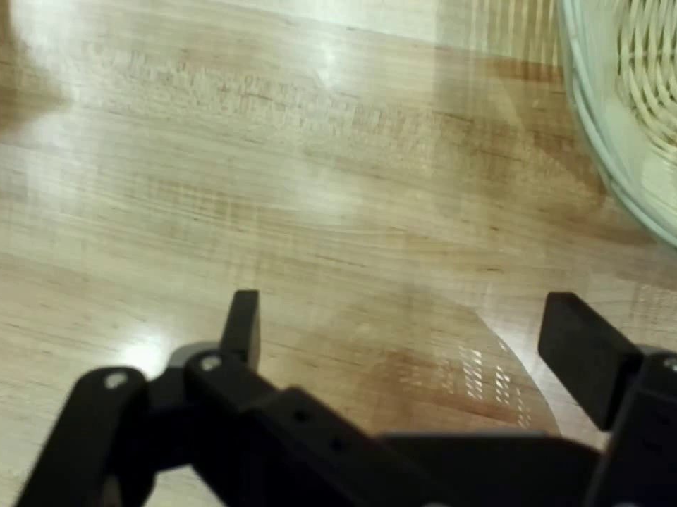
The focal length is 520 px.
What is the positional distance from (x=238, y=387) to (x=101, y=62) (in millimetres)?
191

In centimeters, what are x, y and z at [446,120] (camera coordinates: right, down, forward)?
(4.6, -5.7, 22.4)

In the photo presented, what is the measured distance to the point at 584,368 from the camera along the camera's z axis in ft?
0.46

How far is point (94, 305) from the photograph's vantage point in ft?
0.82

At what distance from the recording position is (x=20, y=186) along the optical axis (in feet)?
0.80

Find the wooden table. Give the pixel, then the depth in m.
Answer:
[278,184], 0.234 m

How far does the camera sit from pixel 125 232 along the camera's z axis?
0.24 m

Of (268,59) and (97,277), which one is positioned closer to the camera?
(268,59)

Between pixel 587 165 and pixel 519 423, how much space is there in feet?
0.40

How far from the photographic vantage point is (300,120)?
0.23 meters

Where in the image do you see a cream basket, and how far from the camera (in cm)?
[596, 142], 16.6 cm

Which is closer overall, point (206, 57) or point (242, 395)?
point (242, 395)

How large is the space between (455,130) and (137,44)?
0.477 feet

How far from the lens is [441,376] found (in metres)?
0.25

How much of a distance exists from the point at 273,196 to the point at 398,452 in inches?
6.49

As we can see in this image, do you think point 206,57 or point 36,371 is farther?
point 36,371

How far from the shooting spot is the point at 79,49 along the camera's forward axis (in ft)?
0.75

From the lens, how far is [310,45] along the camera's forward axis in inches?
8.73

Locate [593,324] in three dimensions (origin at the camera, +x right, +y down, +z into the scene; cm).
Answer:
(6.6, 1.9, 13.9)
